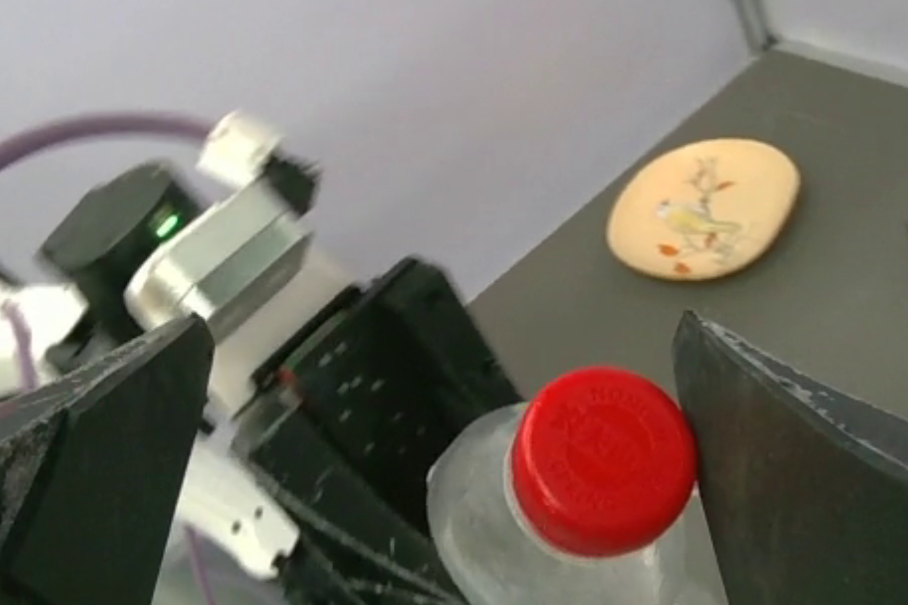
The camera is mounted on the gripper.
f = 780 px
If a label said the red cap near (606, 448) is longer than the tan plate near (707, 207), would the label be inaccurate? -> yes
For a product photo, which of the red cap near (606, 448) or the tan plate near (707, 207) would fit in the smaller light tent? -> the red cap
